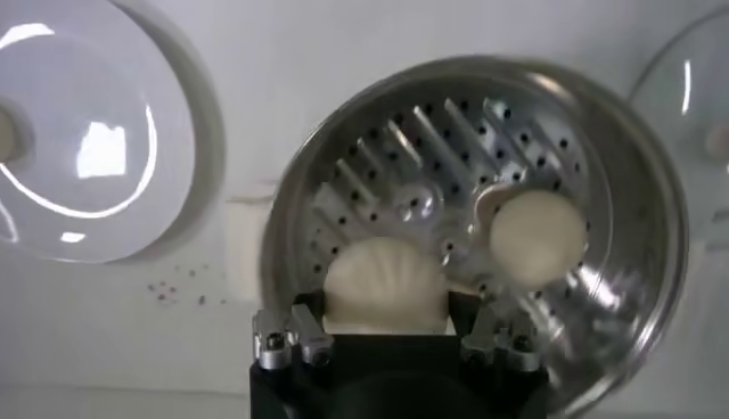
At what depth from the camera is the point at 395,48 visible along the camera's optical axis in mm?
418

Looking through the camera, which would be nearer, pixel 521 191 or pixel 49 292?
pixel 521 191

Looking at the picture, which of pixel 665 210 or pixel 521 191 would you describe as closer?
pixel 665 210

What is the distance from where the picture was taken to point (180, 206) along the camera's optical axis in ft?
1.470

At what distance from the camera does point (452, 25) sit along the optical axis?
41.2 centimetres

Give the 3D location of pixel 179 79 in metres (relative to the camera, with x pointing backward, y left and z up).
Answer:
(-0.426, 0.218, 0.152)

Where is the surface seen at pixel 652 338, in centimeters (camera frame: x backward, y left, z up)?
(-27.3, -21.0, -9.4)

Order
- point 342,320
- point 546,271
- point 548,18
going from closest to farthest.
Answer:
point 342,320
point 546,271
point 548,18

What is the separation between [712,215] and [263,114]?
57.3 cm

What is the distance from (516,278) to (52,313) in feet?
1.981

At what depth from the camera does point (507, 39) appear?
1.363 ft

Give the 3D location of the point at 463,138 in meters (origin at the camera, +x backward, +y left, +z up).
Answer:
(-0.302, -0.076, 0.059)

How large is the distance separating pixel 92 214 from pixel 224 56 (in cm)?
26.4

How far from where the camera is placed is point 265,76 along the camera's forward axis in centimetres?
42.6

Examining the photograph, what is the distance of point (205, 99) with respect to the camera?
433 millimetres

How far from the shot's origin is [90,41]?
1.337ft

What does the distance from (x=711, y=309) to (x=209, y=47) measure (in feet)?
2.404

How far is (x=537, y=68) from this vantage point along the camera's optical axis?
222 mm

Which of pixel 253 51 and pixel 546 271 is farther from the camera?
pixel 253 51

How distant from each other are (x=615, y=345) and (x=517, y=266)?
0.099m

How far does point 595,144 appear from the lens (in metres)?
0.295

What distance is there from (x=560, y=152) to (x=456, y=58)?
0.142 m

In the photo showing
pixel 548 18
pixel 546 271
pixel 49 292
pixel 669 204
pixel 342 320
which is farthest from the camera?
pixel 49 292
